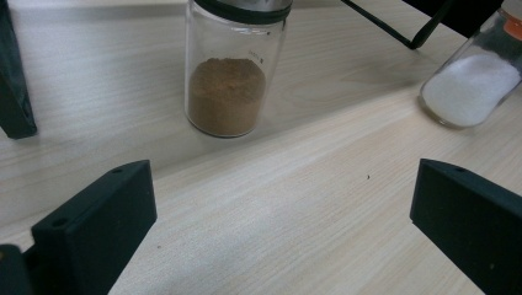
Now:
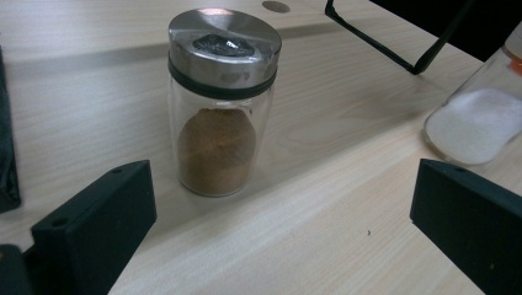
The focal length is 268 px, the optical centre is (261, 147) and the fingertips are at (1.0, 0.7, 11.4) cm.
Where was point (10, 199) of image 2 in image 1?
[28, 126]
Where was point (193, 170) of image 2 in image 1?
[205, 106]
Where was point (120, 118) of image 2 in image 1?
[130, 66]
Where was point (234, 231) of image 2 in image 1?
[243, 167]
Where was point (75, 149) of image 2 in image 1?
[87, 89]
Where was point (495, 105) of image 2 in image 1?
[488, 68]
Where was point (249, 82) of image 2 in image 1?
[268, 6]
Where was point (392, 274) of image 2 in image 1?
[389, 211]
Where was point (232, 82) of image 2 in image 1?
[252, 4]
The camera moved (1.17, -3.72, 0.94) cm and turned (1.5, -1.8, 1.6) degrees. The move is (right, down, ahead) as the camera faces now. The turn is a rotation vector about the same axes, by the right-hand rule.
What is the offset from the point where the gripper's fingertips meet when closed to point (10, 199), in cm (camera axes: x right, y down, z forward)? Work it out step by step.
In image 1: (28, 126)
Lens distortion: small
Without the rotation = (28, 126) rotated by (-1.5, 1.8, -1.6) degrees = (42, 140)
Shift in y = 140 - 199 = -59 px
Pixels from centre = 140 - 147 = -7 px
Depth = (focal length · move down - pixels from centre · move ahead) / shift = (268 · (-3.72) - (-7) · 0.94) / (-59) = (-996.96 - (-6.58)) / (-59) = -990.38 / (-59) = 16.8 cm
Right of the camera ≈ -15.9 cm
Down from the camera ≈ 3.3 cm
Offset = (right, down, depth) - fingertips = (-15.9, 3.3, 16.8) - (1.0, 0.7, 11.4) = (-16.9, 2.6, 5.4) cm
Between the fingers? no
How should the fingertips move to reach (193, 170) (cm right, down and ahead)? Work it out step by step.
In image 1: (205, 106)
Lens distortion: small
Without the rotation = (205, 106) rotated by (-1.5, 1.8, -1.6) degrees = (213, 115)
Shift in y = 115 - 170 = -55 px
Pixels from centre = 115 - 147 = -32 px
Depth = (focal length · move down - pixels from centre · move ahead) / shift = (268 · (-3.72) - (-32) · 0.94) / (-55) = (-996.96 - (-30.08)) / (-55) = -966.88 / (-55) = 17.6 cm
Right of the camera = (x - centre x) · depth / focal length = (193 - 261) · 17.6 / 268 = -4.5 cm
Down from the camera = (y - centre y) · depth / focal length = (170 - 147) · 17.6 / 268 = 1.5 cm
Offset = (right, down, depth) - fingertips = (-4.5, 1.5, 17.6) - (1.0, 0.7, 11.4) = (-5.5, 0.8, 6.2) cm
Between the fingers? no
